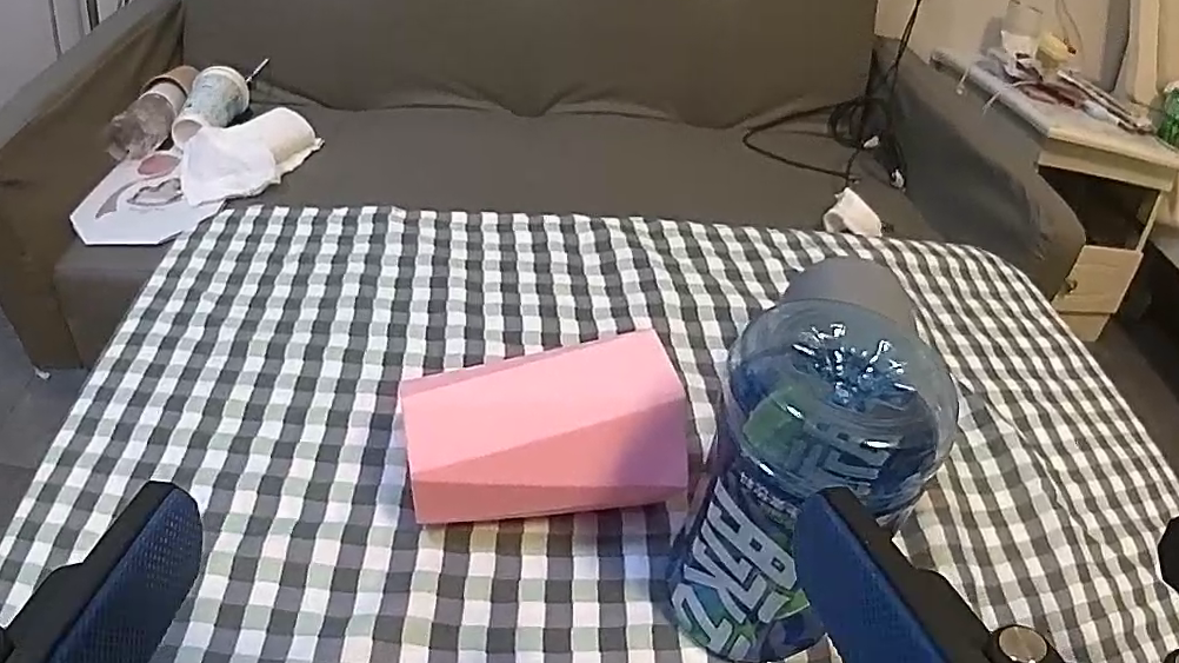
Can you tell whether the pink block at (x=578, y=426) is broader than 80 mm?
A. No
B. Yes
A

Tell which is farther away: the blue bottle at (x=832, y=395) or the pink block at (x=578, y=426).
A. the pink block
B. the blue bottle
A

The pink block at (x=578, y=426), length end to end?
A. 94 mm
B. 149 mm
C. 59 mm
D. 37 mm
A

